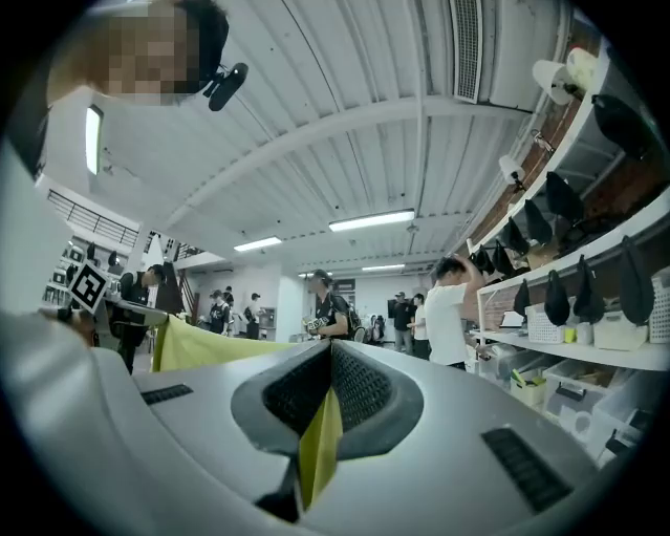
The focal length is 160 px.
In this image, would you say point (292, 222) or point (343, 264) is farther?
point (343, 264)

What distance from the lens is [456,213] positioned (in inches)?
92.43

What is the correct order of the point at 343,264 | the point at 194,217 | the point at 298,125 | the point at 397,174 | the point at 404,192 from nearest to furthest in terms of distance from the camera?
the point at 298,125 < the point at 397,174 < the point at 404,192 < the point at 194,217 < the point at 343,264

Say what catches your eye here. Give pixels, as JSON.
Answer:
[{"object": "cloth", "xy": [319, 445]}]

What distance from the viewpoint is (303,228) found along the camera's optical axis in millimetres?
3079

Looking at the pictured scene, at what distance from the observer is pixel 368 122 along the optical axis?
98.7 cm

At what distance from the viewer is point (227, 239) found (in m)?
3.469

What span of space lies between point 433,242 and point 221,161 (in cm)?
440.2

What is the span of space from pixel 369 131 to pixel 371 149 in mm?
213

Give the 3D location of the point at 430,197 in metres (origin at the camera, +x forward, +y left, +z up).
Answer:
(2.072, -1.449, 1.062)

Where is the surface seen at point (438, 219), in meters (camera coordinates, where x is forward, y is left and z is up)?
(2.513, -1.889, 0.872)

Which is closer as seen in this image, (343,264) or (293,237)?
(293,237)

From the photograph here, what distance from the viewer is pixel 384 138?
1.292 m

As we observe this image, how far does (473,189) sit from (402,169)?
1.215m

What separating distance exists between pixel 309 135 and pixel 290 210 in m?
1.484

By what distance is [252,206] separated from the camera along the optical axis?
235.2 centimetres

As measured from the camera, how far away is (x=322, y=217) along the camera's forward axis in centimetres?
272.7

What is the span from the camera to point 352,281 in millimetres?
5593
